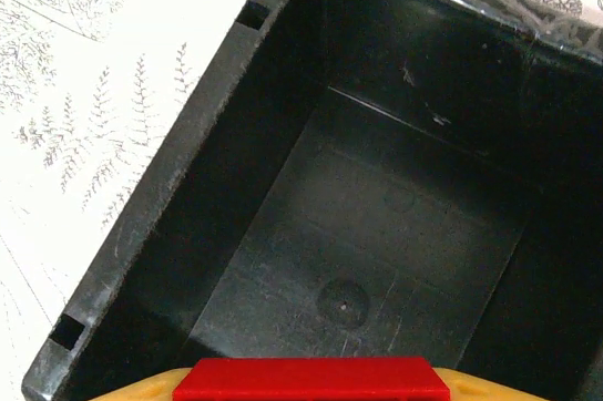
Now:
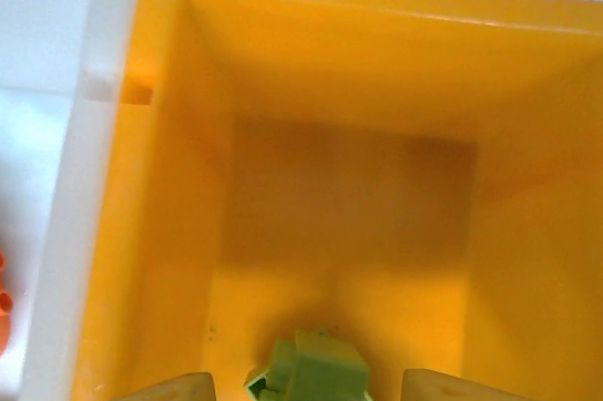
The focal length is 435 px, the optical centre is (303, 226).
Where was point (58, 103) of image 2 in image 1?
out of view
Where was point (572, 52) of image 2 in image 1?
out of view
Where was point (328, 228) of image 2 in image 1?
out of view
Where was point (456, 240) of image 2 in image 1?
out of view
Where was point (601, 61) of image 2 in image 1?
out of view
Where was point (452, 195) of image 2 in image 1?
out of view
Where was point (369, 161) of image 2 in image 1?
out of view
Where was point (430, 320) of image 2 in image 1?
out of view
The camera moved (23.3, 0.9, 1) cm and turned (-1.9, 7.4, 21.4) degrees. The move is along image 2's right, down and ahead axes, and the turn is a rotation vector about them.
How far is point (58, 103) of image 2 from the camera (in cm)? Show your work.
Same point in image 1: out of view, so can't triangulate
Depth by eye ≈ 17.0 cm
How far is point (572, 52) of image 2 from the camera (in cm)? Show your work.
Same point in image 1: out of view, so can't triangulate
Depth by eye ≈ 10.0 cm
